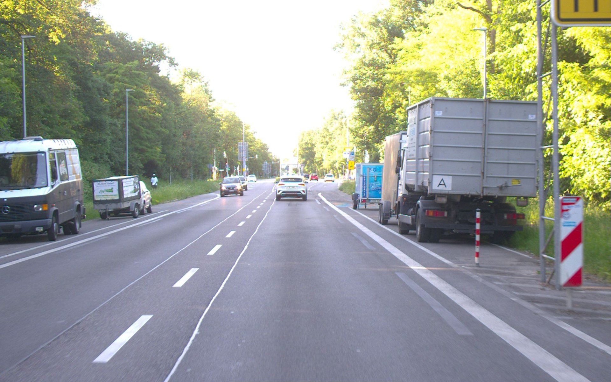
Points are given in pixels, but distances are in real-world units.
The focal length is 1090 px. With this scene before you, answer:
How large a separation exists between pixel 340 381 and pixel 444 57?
67.5 m

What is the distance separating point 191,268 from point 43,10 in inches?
1607

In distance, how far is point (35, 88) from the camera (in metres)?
52.4

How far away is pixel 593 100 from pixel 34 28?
1257 inches

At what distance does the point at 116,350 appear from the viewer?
940 centimetres

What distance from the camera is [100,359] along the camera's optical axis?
8936mm

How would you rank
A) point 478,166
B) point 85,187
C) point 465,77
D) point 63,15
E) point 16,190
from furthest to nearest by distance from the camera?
point 465,77 → point 63,15 → point 85,187 → point 16,190 → point 478,166

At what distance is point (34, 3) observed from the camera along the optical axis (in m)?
55.5

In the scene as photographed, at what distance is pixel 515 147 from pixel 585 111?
15.6 metres

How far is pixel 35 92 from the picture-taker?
5244 centimetres

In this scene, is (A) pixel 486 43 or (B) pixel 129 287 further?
(A) pixel 486 43

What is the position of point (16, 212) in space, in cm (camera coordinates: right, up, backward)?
(-720, -62, -2736)

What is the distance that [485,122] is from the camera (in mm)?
23183

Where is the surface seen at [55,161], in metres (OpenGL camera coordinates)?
(-7.33, 0.75, -32.25)

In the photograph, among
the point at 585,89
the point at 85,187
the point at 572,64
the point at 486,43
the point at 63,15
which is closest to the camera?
the point at 85,187

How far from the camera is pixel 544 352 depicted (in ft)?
31.2

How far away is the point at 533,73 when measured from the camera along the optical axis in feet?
128

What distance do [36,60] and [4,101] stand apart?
5.36 metres

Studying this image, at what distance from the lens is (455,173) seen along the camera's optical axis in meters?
23.2

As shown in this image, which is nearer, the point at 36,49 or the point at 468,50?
the point at 36,49

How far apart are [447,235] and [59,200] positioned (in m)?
9.92

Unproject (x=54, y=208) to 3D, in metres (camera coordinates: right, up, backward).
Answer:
(-6.21, -0.53, -27.25)

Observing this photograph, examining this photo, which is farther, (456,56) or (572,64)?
(456,56)
